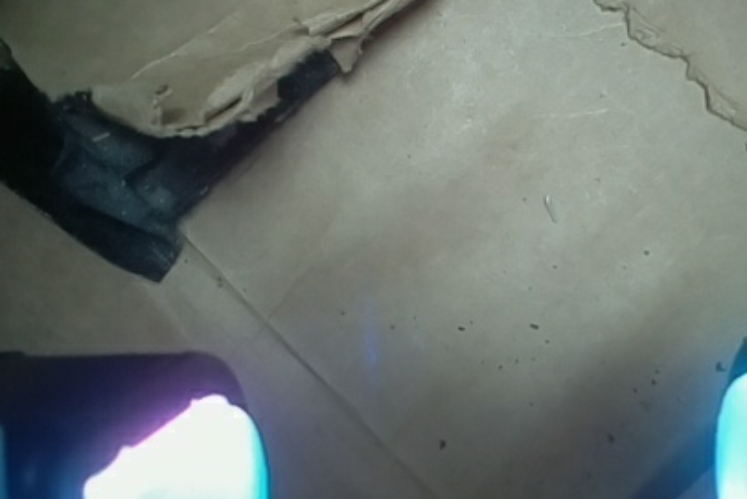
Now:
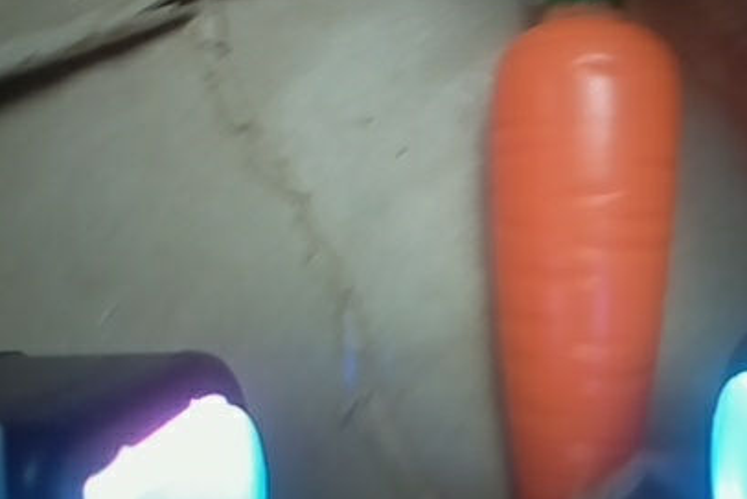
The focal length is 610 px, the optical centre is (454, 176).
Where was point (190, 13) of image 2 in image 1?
out of view
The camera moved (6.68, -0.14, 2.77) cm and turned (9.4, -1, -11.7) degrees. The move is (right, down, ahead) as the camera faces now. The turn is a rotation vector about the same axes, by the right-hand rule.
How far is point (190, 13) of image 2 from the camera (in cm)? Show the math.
Same point in image 1: out of view, so can't triangulate
Depth ~ 9.4 cm
